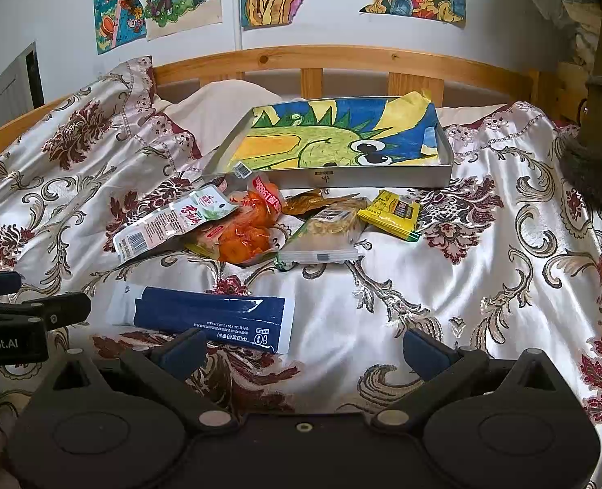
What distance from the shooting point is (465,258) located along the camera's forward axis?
24.3cm

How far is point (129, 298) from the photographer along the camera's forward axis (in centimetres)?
24.4

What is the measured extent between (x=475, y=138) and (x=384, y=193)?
0.23 m

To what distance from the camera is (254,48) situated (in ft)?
1.90

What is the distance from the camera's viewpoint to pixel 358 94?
1.969 feet

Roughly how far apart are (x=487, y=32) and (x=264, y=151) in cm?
56.8

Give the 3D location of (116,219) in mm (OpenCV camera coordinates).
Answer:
(-271, -39, 388)

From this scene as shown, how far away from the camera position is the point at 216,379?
18.3 centimetres

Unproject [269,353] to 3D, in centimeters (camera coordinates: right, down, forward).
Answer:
(-2.3, 7.9, 21.1)

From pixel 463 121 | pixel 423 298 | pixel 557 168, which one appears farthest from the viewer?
pixel 463 121

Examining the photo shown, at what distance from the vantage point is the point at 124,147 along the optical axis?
0.48 metres

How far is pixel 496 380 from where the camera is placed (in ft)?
0.23

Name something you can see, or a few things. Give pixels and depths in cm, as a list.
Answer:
- floral satin bedspread [483,261]: 22.9 cm
- orange packet [246,233]: 27.9 cm
- white-pink pouch [166,225]: 33.7 cm
- beige cake pack [327,233]: 23.3 cm
- blue-white packet [216,316]: 23.0 cm
- yellow packet [394,213]: 28.7 cm

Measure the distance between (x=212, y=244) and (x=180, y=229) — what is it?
6.0 cm

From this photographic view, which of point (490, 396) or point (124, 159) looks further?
point (124, 159)

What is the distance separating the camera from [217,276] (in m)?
0.26

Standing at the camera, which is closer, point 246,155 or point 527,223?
point 527,223

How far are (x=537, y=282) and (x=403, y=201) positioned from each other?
0.557ft
